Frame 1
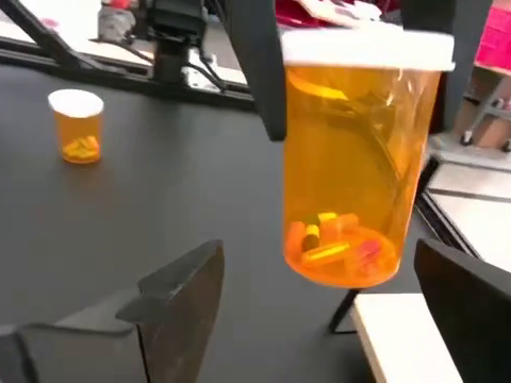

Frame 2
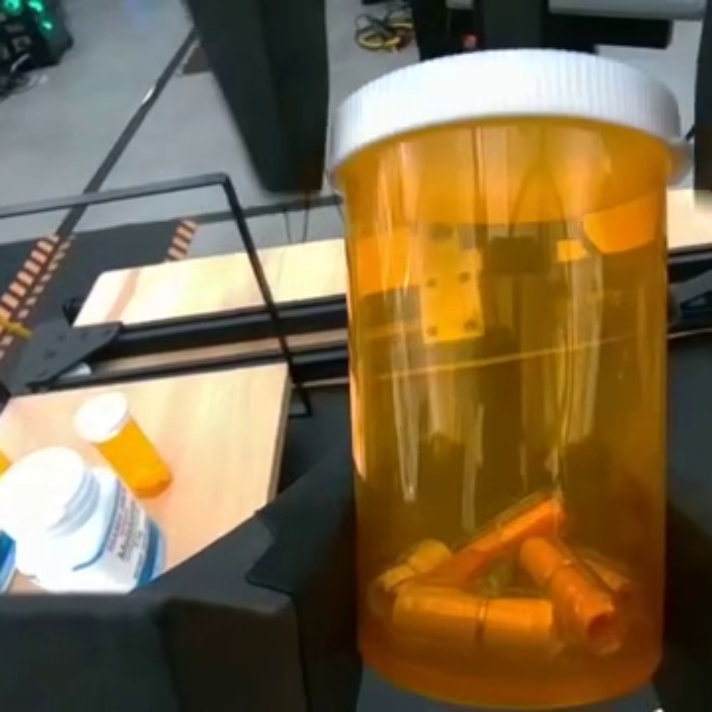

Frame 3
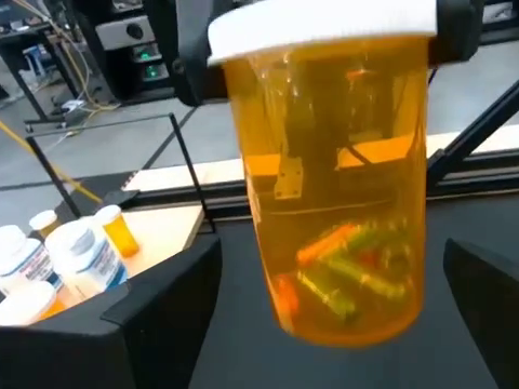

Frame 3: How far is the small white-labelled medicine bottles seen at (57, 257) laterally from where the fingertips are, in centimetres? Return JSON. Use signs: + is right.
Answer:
{"right_cm": -23.6}
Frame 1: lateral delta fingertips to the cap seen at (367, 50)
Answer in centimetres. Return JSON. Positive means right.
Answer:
{"right_cm": 0.7}
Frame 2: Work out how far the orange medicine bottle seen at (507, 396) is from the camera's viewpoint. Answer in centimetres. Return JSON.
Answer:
{"answer_cm": 6.6}
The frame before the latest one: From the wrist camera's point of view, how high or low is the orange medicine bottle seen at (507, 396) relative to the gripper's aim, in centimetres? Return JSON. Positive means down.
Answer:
{"down_cm": -2.9}
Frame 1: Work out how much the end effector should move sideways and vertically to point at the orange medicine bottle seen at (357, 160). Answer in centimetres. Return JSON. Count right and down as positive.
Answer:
{"right_cm": 0.7, "down_cm": -3.3}
